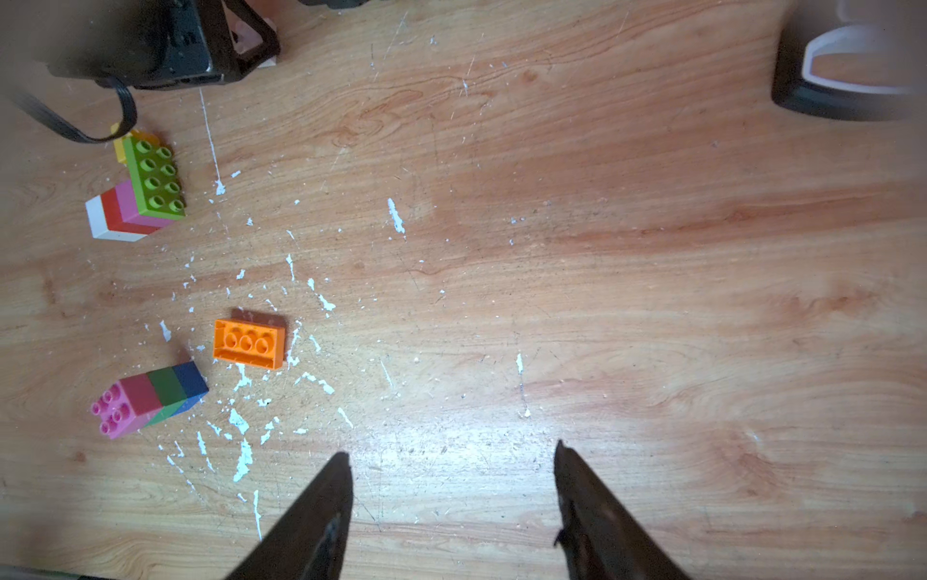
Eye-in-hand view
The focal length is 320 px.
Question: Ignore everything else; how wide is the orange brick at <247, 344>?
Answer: 3.3 cm

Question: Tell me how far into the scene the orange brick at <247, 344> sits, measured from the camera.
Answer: 28.0 cm

